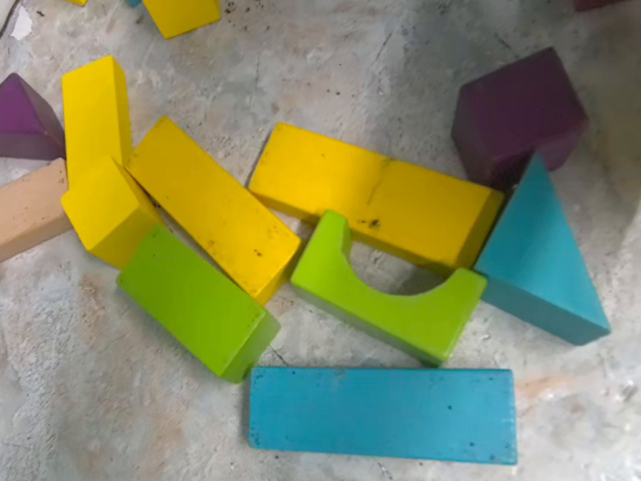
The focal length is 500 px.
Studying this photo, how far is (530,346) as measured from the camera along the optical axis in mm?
193

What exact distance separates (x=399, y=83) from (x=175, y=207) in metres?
0.104

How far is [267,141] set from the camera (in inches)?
9.13

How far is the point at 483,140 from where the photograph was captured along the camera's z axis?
0.190 metres

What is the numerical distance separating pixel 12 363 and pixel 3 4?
0.189m

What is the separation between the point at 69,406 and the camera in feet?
0.678

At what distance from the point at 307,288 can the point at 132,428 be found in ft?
0.327

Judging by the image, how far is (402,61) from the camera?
0.766 ft

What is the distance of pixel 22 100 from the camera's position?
22.5 cm

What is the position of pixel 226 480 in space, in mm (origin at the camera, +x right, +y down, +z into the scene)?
(-38, 92, 190)

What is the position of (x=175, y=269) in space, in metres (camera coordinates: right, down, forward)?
(-0.057, 0.011, 0.189)

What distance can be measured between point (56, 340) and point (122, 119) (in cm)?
10.5

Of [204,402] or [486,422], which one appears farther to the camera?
[204,402]

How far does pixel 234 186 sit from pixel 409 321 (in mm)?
88

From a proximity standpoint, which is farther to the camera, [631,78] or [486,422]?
[631,78]

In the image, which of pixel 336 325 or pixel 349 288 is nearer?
pixel 349 288

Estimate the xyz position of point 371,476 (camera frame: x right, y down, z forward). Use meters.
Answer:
(0.019, 0.084, 0.186)

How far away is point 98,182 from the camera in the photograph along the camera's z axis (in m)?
0.205

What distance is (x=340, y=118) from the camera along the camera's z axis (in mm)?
230

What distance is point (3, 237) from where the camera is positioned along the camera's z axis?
222 mm

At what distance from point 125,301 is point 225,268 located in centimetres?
5.7
